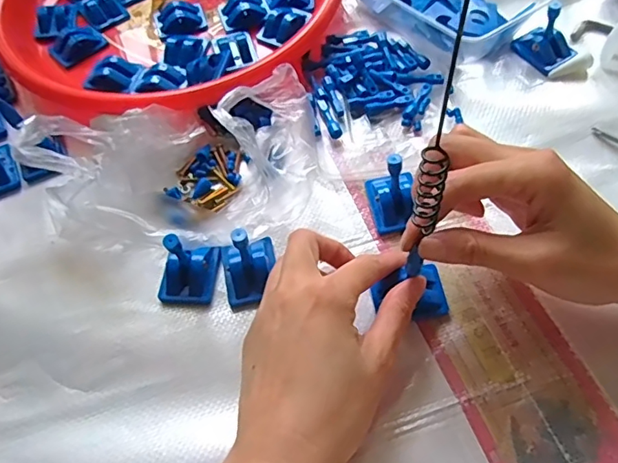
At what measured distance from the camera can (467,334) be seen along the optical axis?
1.003 feet

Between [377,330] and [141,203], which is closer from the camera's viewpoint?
[377,330]

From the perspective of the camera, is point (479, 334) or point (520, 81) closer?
point (479, 334)

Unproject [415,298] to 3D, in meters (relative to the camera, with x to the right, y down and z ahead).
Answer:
(0.060, 0.038, 0.292)

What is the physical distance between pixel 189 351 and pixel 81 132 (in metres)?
0.177

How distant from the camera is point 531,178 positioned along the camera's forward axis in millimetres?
248

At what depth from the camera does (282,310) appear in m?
0.267

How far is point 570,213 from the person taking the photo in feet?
0.815

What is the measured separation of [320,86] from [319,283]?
203mm

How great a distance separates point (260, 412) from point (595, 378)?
186 millimetres

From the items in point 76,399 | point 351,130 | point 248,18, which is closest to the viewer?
point 76,399

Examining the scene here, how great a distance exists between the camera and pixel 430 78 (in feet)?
1.341

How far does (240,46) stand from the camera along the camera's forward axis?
442 mm

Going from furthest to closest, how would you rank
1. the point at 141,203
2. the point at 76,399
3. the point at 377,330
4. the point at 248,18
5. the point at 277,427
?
the point at 248,18, the point at 141,203, the point at 76,399, the point at 377,330, the point at 277,427

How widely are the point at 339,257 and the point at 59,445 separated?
0.623 ft

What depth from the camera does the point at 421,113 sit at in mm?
393

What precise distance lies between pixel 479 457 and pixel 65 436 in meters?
0.226

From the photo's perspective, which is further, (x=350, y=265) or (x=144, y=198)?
(x=144, y=198)

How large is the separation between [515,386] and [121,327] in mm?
238

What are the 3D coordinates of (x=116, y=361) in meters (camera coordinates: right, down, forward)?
(-0.117, 0.079, 0.317)

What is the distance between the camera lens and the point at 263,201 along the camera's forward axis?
1.200ft

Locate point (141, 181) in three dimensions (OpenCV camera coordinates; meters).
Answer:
(-0.117, -0.035, 0.366)

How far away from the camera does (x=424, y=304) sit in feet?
1.039
